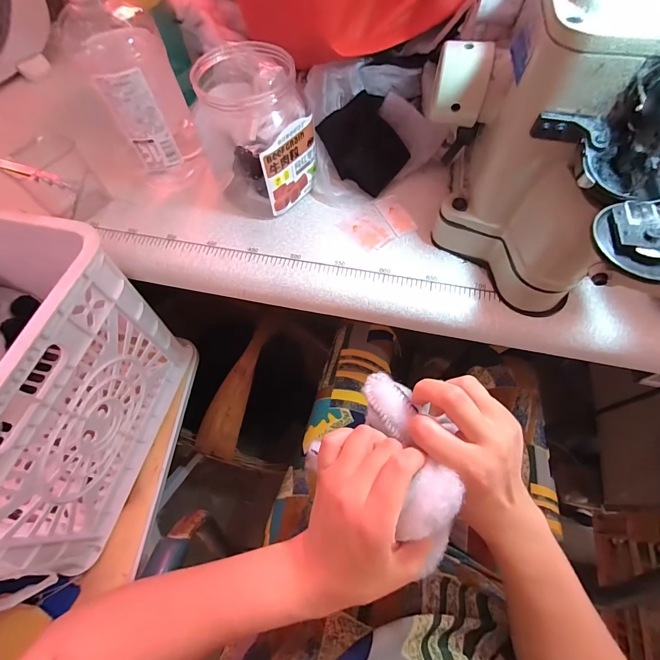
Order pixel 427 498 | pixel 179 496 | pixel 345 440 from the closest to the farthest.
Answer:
pixel 427 498 < pixel 345 440 < pixel 179 496

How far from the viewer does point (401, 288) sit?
0.369 metres

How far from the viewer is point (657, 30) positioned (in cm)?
19.1

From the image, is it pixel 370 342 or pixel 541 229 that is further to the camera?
pixel 370 342

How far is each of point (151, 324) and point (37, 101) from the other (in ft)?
1.486

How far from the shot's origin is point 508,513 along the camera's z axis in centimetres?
25.1

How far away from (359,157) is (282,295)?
0.179 metres

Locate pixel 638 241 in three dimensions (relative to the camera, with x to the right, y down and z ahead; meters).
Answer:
(0.180, -0.051, 0.201)

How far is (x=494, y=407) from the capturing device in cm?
25.0

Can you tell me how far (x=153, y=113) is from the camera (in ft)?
1.172

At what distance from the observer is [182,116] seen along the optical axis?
40.1cm

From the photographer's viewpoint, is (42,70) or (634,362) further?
(42,70)

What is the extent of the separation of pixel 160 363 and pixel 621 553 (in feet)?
2.760

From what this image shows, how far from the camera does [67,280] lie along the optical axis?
322 millimetres

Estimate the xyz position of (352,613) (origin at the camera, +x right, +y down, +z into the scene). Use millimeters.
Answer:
(20, 254, 308)

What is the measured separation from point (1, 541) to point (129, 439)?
171mm

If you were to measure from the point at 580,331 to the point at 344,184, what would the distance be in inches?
12.09

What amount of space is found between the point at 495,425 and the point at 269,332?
0.483 metres

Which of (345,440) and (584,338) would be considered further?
(584,338)

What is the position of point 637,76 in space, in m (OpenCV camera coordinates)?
(0.186, -0.153, 0.209)

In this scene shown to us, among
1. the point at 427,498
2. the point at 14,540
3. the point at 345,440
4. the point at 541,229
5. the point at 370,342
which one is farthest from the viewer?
the point at 370,342

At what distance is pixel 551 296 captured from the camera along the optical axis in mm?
341

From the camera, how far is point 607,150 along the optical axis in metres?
0.230
